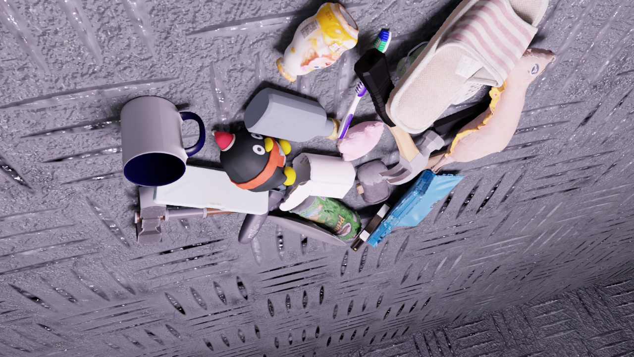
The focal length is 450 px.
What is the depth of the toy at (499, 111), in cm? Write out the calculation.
Endpoints: (531, 48), (436, 172)
Actual size ~ 26.8 cm
Apparent size = sqrt((531 - 436)**2 + (172 - 48)**2) = 156 px
Depth = focal length * actual size / apparent size = 450 * 26.8 / 156 = 77.3 cm
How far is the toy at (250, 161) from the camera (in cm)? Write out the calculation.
Endpoints: (218, 146), (291, 146)
Actual size ~ 11.4 cm
Apparent size = 291 - 218 = 73 px
Depth = focal length * actual size / apparent size = 450 * 11.4 / 73 = 70.3 cm
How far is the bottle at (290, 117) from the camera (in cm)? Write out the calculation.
Endpoints: (246, 106), (338, 127)
Actual size ~ 14.5 cm
Apparent size = sqrt((338 - 246)**2 + (127 - 106)**2) = 94 px
Depth = focal length * actual size / apparent size = 450 * 14.5 / 94 = 69.4 cm
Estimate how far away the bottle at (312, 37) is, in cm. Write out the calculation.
Endpoints: (281, 74), (350, 14)
Actual size ~ 11.5 cm
Apparent size = sqrt((350 - 281)**2 + (74 - 14)**2) = 91 px
Depth = focal length * actual size / apparent size = 450 * 11.5 / 91 = 56.9 cm
